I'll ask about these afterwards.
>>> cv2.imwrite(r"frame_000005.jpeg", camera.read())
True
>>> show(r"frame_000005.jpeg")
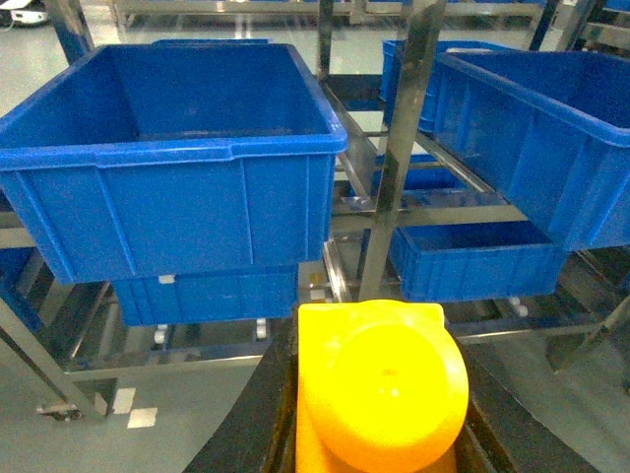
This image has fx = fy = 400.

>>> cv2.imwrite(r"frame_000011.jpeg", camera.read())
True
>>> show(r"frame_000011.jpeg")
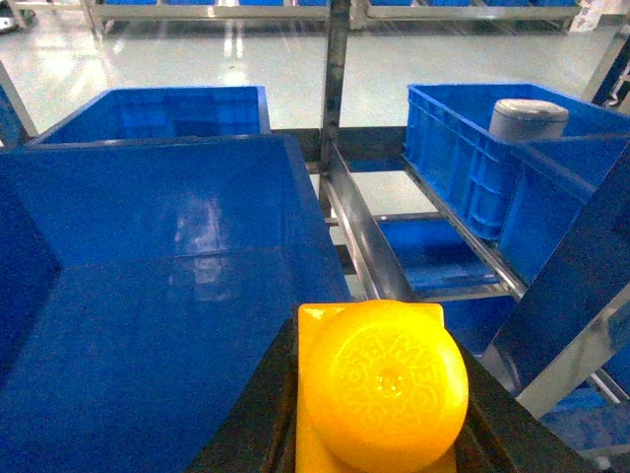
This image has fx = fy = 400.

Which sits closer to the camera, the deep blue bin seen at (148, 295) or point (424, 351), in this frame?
point (424, 351)
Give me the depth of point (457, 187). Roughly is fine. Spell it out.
seventy-three centimetres
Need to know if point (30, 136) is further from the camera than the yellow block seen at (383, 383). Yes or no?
yes
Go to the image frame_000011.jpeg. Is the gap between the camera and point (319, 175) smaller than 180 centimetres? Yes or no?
yes
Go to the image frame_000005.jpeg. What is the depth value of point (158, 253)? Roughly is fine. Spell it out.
forty-five centimetres
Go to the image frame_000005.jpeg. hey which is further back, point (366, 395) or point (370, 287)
point (370, 287)
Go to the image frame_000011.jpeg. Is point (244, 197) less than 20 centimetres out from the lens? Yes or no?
no
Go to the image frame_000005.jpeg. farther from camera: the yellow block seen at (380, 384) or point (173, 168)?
point (173, 168)
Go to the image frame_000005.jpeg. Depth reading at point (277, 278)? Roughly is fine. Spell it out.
ninety-one centimetres
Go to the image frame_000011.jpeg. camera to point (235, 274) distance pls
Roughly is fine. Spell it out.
fifty-four centimetres
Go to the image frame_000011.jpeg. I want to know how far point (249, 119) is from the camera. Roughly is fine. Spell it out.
ninety centimetres
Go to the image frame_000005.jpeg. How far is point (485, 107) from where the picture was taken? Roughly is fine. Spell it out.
sixty-eight centimetres
